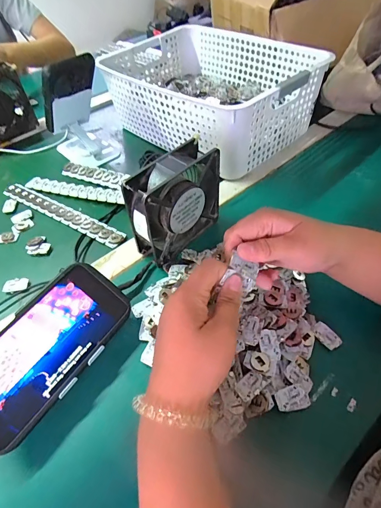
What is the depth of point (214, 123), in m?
0.528
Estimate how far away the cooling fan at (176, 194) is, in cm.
39.9
